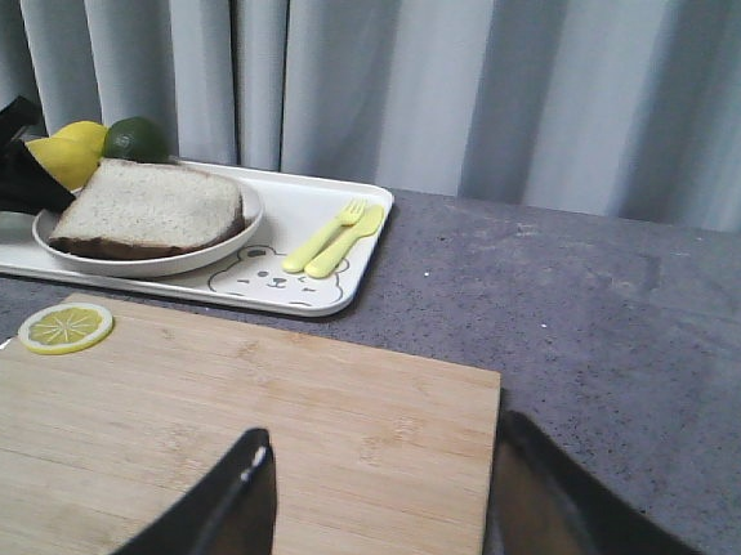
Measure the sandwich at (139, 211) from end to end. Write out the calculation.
Real size ~ 14.5 cm
Endpoints: (70, 205), (245, 221)
Apparent size = sqrt((245 - 70)**2 + (221 - 205)**2) = 176 px
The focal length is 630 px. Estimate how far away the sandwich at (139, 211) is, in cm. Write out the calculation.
Distance from the camera = focal length * real size / apparent size = 630 * 14.5 / 176 = 51.9 cm
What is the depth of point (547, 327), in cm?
51.3
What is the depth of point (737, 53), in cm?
64.1
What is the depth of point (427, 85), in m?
0.721
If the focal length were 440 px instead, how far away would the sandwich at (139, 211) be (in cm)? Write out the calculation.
Distance from the camera = focal length * real size / apparent size = 440 * 14.5 / 176 = 36.2 cm
